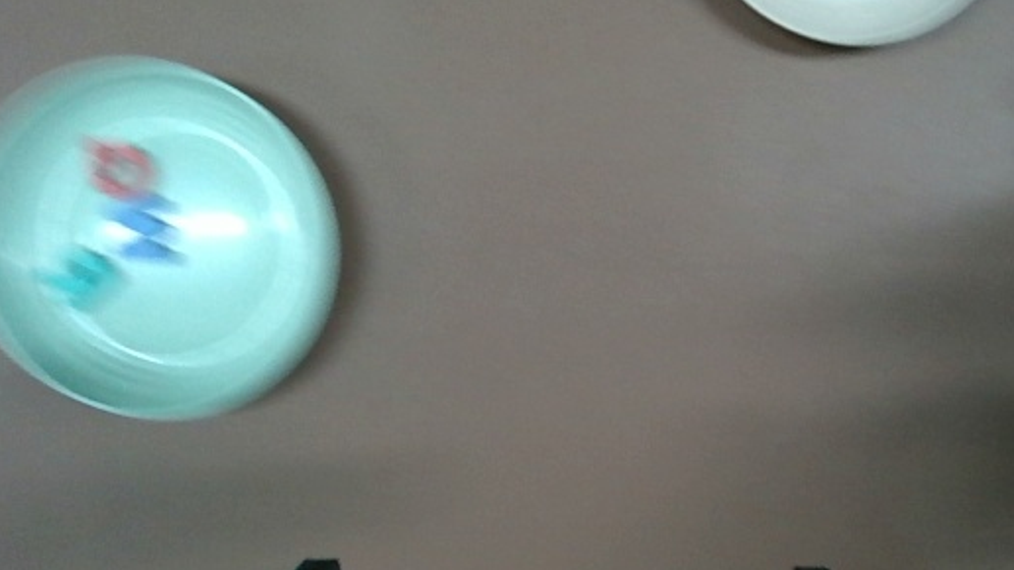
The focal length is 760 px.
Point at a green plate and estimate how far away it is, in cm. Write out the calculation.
Location: (162, 232)
Edge pixels: (159, 61), (159, 417)
Size in pixels = 417 - 61 = 356 px
Actual size ≈ 20.1 cm
Depth = focal length · actual size / size in pixels = 760 · 20.1 / 356 = 42.9 cm
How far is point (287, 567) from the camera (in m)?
0.470
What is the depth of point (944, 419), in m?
0.495
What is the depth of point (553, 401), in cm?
47.5
